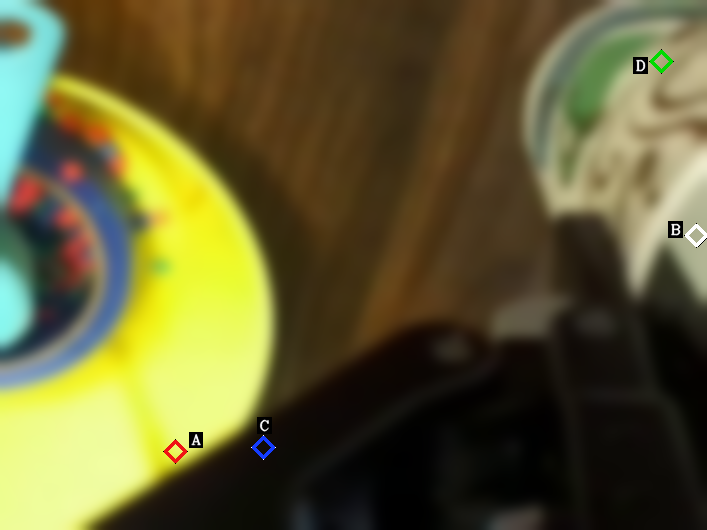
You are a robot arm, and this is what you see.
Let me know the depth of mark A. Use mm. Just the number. 366
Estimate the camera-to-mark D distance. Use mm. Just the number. 177
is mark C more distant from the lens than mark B No
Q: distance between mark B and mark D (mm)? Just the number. 61
